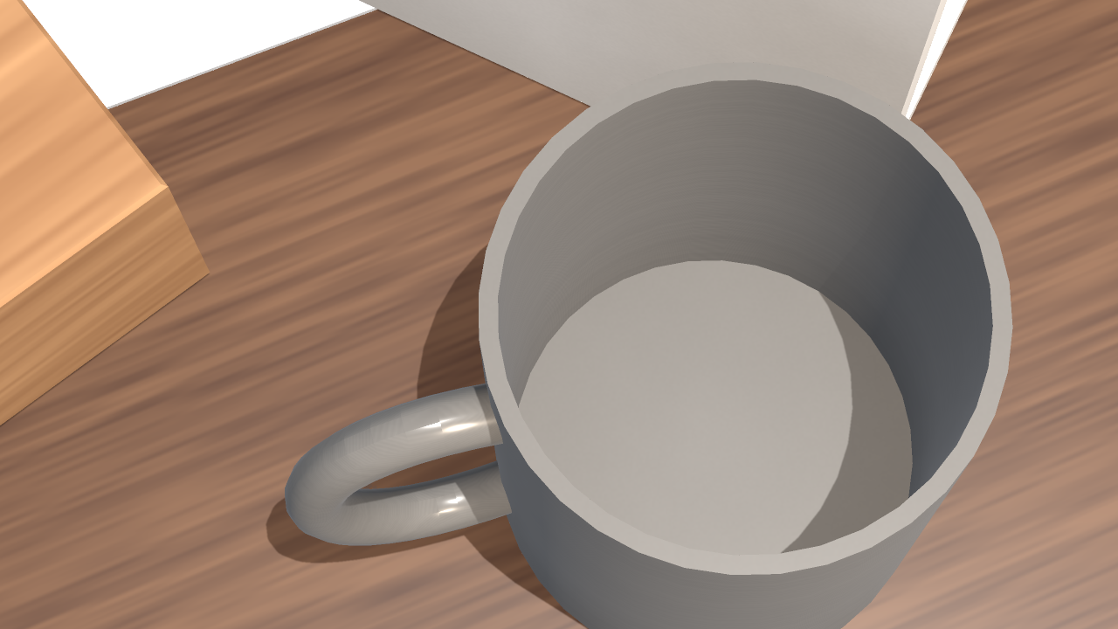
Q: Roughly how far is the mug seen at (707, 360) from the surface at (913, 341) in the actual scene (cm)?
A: ~4.5 cm.
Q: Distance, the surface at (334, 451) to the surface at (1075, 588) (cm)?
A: ~15.5 cm.
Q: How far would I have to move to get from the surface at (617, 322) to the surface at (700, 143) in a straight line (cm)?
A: ~6.9 cm.
